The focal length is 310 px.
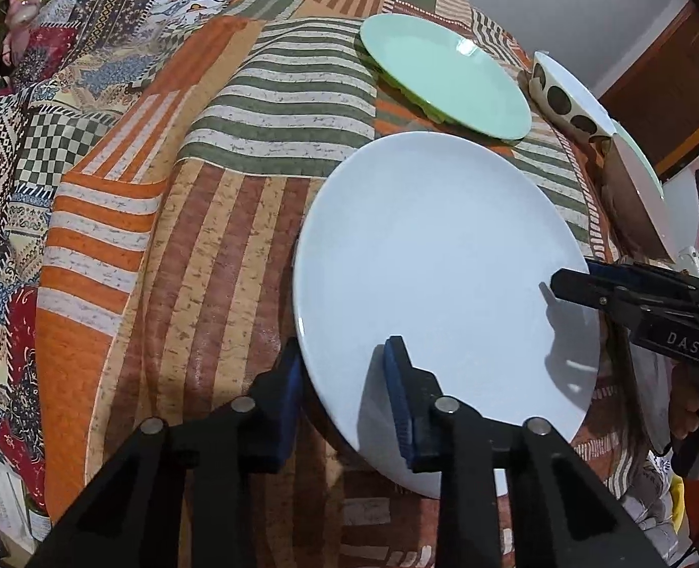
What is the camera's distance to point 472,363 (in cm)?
13.8

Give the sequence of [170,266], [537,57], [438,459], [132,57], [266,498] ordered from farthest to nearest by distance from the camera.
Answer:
[132,57], [537,57], [170,266], [266,498], [438,459]

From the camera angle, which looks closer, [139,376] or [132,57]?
[139,376]

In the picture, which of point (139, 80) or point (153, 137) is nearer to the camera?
point (153, 137)

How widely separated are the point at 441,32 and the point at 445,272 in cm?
29.5

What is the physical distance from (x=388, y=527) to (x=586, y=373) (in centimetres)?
14.2

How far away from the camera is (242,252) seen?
133 millimetres

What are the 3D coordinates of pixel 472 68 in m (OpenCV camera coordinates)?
(0.136, -0.233, 0.258)

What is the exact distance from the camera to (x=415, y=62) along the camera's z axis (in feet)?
0.737

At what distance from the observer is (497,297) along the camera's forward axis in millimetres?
154

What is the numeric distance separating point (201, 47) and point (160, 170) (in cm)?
18.9

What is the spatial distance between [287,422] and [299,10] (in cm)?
47.7

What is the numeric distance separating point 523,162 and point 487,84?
0.120 metres

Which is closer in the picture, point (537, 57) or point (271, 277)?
point (271, 277)

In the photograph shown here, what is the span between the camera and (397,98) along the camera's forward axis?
0.642ft

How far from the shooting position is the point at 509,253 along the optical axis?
0.539 feet

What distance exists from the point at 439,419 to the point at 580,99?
17.88 inches

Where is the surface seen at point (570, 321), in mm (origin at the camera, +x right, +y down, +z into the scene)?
(138, 25, 157)

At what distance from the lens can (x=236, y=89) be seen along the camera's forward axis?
0.169 m

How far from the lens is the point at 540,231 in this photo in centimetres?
17.2

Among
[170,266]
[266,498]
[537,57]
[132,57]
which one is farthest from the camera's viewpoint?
[132,57]

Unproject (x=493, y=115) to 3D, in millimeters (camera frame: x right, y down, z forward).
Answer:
(131, -150, 227)

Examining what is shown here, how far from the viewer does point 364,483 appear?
4.22 inches
